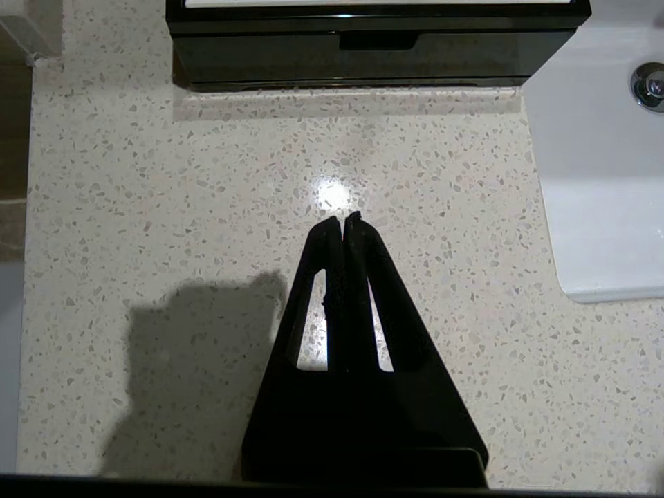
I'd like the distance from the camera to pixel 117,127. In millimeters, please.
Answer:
270
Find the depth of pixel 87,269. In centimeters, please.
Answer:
25.0
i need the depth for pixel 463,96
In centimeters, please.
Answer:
30.0
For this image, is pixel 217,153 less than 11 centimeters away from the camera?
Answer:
No.
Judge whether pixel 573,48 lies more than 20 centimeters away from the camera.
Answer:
Yes.
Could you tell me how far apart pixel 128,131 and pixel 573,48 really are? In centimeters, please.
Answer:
45.5
